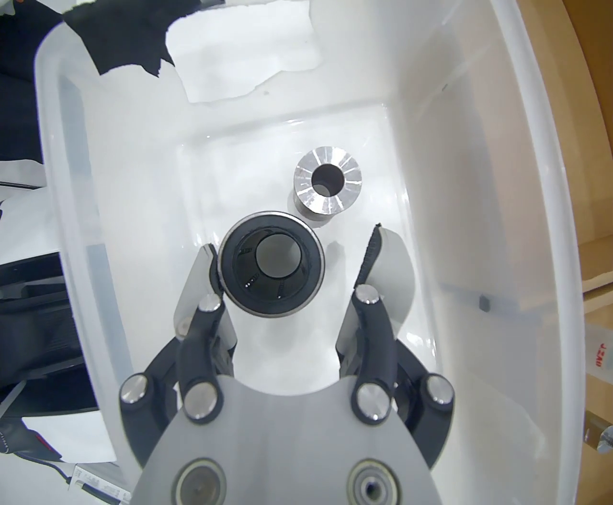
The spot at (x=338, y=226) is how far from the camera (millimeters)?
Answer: 177 millimeters
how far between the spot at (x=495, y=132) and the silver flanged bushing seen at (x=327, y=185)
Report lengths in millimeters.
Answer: 83 millimeters
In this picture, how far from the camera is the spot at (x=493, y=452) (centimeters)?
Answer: 13.0 centimeters
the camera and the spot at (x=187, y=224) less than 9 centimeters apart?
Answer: no
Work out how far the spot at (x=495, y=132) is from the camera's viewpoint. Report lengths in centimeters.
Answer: 9.7 centimeters
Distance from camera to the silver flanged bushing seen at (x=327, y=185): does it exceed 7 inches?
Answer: no
